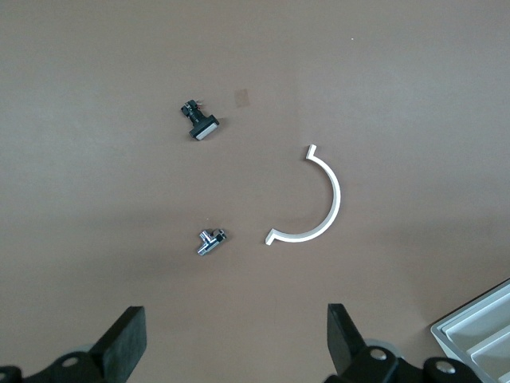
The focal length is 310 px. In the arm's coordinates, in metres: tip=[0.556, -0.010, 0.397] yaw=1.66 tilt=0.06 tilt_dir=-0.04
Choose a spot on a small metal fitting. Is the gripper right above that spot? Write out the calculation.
Small metal fitting: at (213, 239)
Going straight down, the gripper lands at: (253, 197)
Offset right in the image ≈ -0.074 m
Offset up in the image ≈ -0.073 m
Image right, in the arm's axes = (cos(yaw), sin(yaw)) = (cos(1.66), sin(1.66)) = (-0.089, 0.996)
Image up, in the arm's axes = (-sin(yaw), cos(yaw)) = (-0.996, -0.089)
Move = offset right · image right + offset up · image up = -0.074 · (-0.089, 0.996) + (-0.073) · (-0.996, -0.089) = (0.079, -0.067) m
Target = tip + move = (0.556, -0.010) + (0.079, -0.067) = (0.635, -0.077) m
Distance to move = √(0.079² + (-0.067)²) = 0.104 m
Lined up (within 0.02 m)? 0.104 ≥ 0.02, so no
